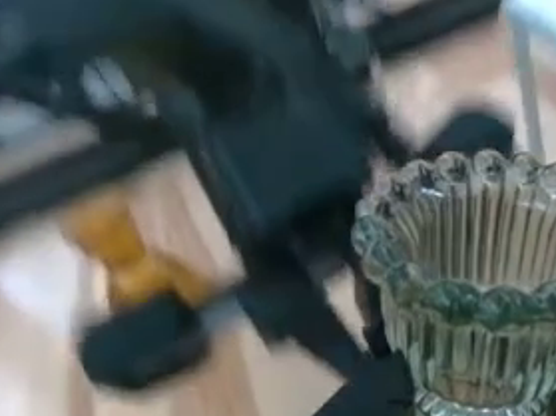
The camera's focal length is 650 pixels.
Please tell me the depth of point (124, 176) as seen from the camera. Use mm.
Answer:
Somewhere near 603 millimetres.
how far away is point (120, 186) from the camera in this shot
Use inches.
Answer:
Point (120, 186) sits about 23.4 inches away.
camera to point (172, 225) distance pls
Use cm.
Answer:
Looks like 51.4 centimetres.
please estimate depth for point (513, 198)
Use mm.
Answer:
Roughly 102 millimetres.
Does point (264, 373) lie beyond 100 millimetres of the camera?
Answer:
yes
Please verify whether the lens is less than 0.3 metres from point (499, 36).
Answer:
no
